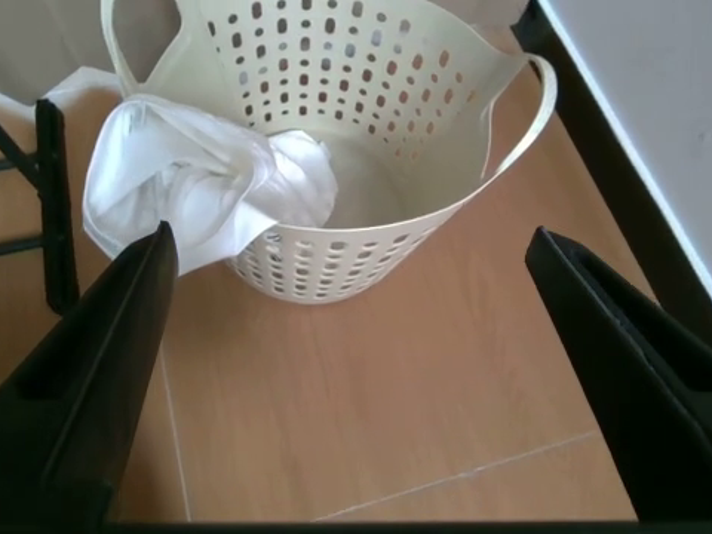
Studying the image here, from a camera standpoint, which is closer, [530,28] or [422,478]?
[422,478]

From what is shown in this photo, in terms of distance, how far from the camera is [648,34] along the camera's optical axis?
31.79 inches

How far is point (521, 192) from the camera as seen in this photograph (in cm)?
92.9

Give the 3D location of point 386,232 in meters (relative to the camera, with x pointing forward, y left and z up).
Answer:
(0.484, -0.029, 0.035)

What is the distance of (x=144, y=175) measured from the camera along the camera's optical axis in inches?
18.08

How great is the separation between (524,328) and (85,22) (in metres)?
0.905

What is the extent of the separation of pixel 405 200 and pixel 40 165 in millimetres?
639

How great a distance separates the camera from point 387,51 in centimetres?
70.6

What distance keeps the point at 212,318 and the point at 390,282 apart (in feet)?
0.983

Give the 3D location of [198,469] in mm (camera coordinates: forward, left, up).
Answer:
(670, 228, -292)

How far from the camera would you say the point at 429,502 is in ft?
2.286

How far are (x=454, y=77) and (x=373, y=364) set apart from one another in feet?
1.433

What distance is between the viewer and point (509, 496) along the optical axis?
2.352ft

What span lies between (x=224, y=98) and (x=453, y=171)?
35.5 cm

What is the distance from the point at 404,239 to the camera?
0.526 m

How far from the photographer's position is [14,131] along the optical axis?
0.845m

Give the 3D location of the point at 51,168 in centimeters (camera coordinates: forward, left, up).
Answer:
(79.0, 53.1, 17.2)

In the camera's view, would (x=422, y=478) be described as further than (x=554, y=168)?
No

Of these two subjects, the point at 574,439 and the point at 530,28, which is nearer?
the point at 574,439

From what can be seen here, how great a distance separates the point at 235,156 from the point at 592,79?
76.4cm

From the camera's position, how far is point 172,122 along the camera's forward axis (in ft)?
1.544
